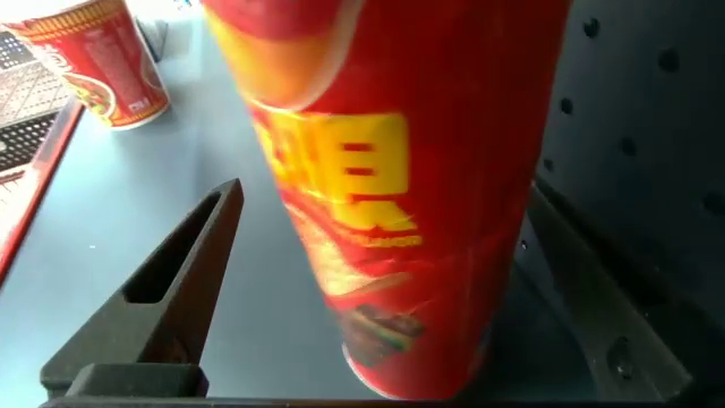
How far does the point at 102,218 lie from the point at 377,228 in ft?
0.889

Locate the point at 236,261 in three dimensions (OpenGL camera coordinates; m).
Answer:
(-0.076, -0.035, -0.226)

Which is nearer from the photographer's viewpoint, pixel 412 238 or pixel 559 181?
pixel 412 238

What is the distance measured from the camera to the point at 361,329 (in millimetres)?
106

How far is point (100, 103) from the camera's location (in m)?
0.318

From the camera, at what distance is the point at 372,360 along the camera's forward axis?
0.395ft

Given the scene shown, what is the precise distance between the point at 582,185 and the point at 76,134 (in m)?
0.418

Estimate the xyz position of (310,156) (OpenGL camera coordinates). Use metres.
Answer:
(-0.009, 0.008, -0.064)

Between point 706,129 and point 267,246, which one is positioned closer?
point 706,129

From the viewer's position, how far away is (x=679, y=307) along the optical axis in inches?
2.95

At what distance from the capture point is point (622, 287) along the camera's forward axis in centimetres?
8.0

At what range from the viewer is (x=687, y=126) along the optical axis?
8.7cm

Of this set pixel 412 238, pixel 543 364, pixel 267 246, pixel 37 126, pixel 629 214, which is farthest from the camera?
pixel 37 126

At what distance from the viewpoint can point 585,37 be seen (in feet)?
0.345

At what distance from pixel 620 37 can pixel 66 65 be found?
362 mm

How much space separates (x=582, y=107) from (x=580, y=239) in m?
0.046

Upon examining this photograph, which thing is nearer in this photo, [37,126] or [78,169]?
[78,169]

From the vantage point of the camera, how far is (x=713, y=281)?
9.4 centimetres

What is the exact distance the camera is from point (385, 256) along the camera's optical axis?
0.078 m

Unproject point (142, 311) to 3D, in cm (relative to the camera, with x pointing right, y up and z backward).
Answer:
(-4.4, -2.2, -7.5)

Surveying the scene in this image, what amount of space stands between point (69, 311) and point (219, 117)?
0.190m

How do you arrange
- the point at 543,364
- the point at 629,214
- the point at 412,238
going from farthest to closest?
the point at 543,364, the point at 629,214, the point at 412,238

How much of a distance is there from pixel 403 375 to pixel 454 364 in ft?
0.056
